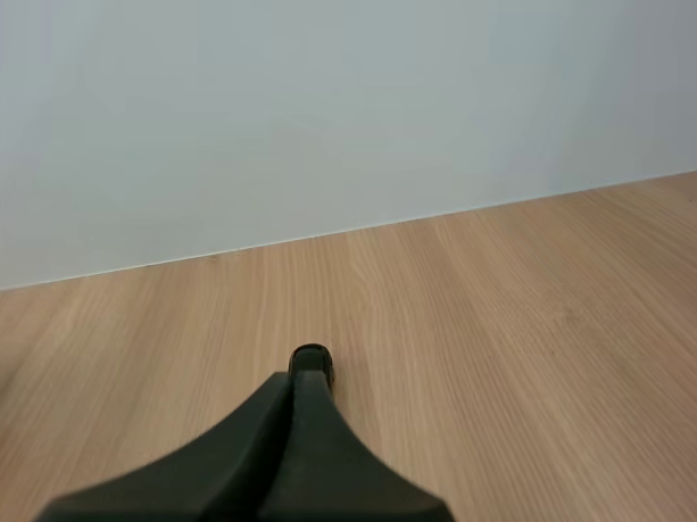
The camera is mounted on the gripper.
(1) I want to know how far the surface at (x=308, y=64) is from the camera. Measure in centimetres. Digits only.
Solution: 35.1
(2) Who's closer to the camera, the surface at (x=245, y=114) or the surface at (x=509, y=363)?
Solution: surface at (x=509, y=363)
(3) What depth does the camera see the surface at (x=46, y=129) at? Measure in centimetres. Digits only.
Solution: 35.8
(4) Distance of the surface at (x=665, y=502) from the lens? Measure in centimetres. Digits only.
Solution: 19.7
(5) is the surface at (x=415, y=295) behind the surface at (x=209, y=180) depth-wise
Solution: no
